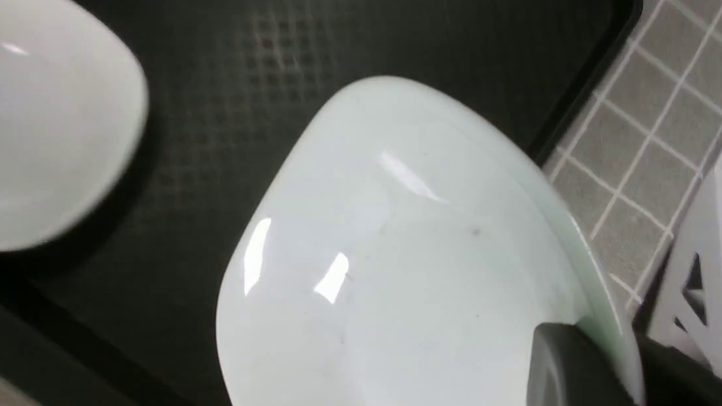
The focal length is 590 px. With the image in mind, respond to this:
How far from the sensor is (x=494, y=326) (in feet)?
0.430

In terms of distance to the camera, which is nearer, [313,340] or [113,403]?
[313,340]

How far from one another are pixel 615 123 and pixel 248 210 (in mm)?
241

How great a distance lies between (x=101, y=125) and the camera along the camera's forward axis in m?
0.304

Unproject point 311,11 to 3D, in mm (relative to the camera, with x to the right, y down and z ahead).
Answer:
(-29, -112, 350)

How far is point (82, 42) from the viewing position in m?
0.303

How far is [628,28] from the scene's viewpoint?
393mm

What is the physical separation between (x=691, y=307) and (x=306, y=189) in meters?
0.303

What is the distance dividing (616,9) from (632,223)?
143 millimetres

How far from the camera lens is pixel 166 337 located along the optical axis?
30.0cm

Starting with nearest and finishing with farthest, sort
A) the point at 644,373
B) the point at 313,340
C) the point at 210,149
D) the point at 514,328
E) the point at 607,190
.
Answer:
the point at 644,373
the point at 514,328
the point at 313,340
the point at 210,149
the point at 607,190

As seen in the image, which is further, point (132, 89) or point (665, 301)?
point (665, 301)

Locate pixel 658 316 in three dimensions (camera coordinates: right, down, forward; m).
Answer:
(0.180, 0.069, 0.358)

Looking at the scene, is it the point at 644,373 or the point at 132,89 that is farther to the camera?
the point at 132,89

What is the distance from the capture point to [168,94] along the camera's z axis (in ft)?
1.063

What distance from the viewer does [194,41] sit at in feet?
1.090

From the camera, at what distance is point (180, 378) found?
0.297 meters

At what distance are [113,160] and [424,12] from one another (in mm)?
199

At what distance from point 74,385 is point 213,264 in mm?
84

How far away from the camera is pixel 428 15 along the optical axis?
365 millimetres

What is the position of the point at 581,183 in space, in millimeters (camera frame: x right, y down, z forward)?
(137, -12, 369)

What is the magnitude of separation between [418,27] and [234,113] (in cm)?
12.3

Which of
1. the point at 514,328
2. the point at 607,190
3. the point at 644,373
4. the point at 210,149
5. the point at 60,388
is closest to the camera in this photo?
the point at 644,373
